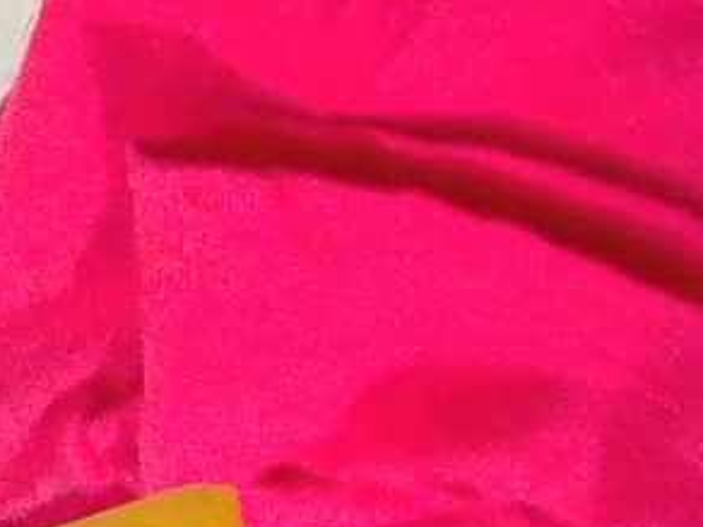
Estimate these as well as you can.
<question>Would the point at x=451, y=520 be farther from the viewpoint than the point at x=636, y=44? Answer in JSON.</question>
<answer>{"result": true}</answer>
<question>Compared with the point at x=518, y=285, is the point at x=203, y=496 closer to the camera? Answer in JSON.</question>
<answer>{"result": true}</answer>
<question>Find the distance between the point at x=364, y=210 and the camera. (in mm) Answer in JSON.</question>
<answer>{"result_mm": 162}</answer>
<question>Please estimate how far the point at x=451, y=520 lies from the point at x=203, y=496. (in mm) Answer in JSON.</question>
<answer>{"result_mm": 115}</answer>
